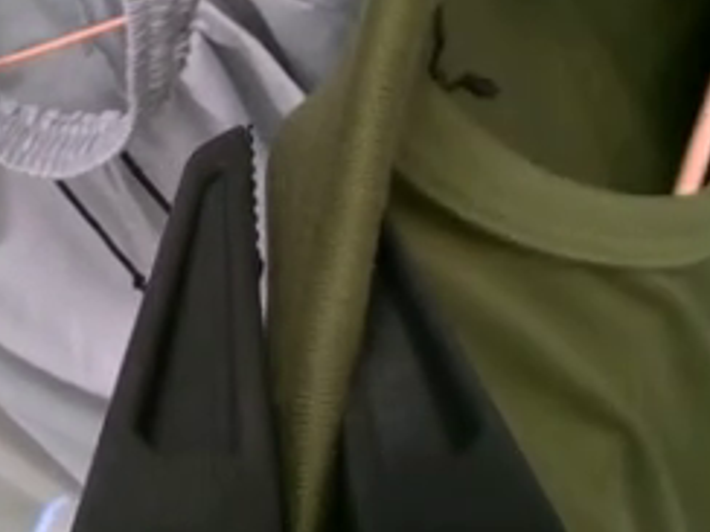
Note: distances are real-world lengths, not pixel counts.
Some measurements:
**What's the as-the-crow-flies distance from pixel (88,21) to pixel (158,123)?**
roughly 6.5 cm

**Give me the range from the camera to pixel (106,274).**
I'd estimate 57.3 cm.

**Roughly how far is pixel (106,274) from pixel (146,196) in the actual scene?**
roughly 9.7 cm

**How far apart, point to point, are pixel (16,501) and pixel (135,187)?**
The distance is about 102.3 cm.

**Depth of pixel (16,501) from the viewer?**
Estimated at 135.9 cm.

